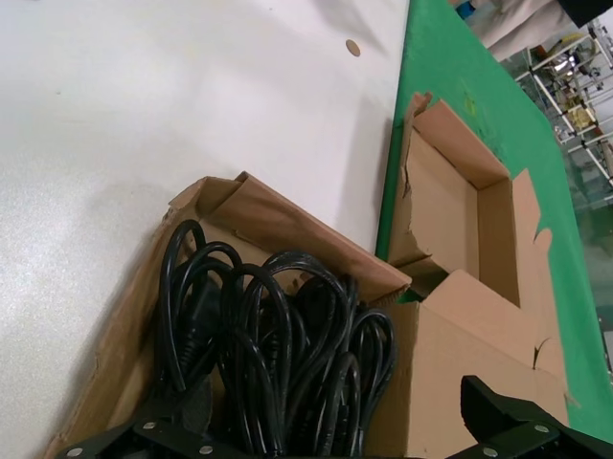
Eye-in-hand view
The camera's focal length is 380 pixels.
[INFO] the surface at (227,384) camera range: 216mm
[INFO] the surface at (391,98) camera range: 521mm
[INFO] the surface at (435,203) camera range: 489mm
[INFO] the surface at (256,262) camera range: 292mm
[INFO] the surface at (444,440) camera range: 291mm
[INFO] the surface at (377,413) camera range: 293mm
[INFO] the surface at (137,311) observed depth: 215mm
[INFO] measured distance the surface at (256,262) to the surface at (227,384): 100mm
